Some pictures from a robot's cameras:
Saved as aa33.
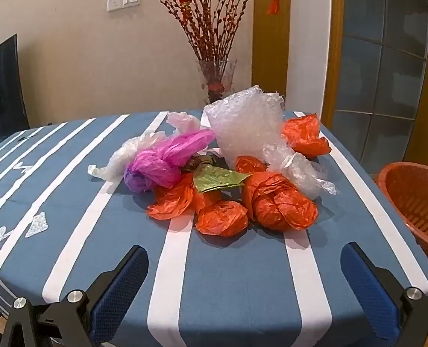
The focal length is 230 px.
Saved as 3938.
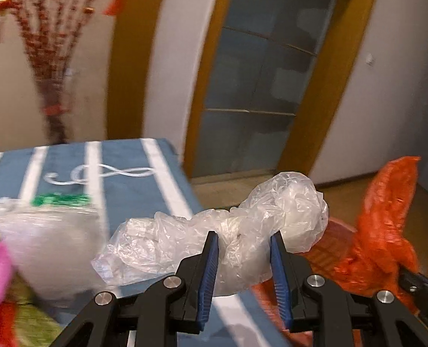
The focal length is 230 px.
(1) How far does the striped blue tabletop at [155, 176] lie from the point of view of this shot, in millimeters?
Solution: 415 mm
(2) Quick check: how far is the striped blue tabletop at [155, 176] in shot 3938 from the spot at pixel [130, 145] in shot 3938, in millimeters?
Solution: 127 mm
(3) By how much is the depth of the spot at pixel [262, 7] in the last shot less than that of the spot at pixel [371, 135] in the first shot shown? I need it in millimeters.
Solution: 311 mm
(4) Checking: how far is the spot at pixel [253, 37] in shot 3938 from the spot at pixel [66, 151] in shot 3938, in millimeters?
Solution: 1191 mm
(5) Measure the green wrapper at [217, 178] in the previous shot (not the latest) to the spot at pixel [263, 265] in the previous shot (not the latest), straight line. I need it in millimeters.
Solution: 113 mm
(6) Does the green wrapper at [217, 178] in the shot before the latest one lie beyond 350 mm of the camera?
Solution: No
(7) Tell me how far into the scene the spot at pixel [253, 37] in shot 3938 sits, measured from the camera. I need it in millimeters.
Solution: 1180 mm
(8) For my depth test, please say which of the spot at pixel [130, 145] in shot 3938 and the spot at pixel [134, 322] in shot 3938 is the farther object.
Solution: The spot at pixel [130, 145] in shot 3938
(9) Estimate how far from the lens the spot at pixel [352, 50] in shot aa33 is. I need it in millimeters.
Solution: 1091 mm
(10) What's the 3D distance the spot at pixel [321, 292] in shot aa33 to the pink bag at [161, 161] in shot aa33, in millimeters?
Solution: 227 mm
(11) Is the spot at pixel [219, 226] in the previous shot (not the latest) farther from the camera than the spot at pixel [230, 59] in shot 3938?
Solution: No
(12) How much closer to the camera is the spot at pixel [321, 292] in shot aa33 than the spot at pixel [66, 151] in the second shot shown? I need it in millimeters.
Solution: 246 mm
